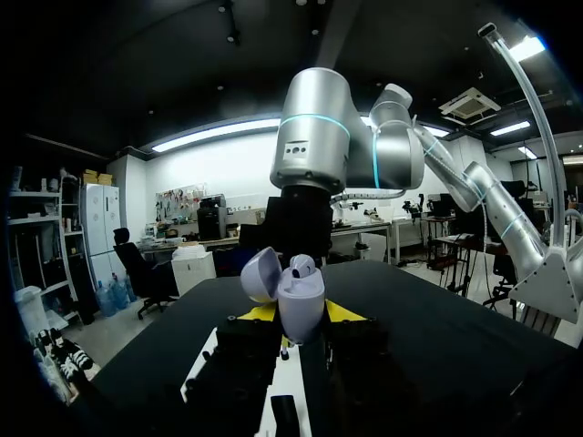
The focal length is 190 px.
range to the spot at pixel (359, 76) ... 94.6 inches
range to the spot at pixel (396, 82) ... 94.2 inches
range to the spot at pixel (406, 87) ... 97.2 inches
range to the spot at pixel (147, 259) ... 106.9 inches
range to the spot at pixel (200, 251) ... 80.4 inches
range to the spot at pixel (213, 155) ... 117.2 inches
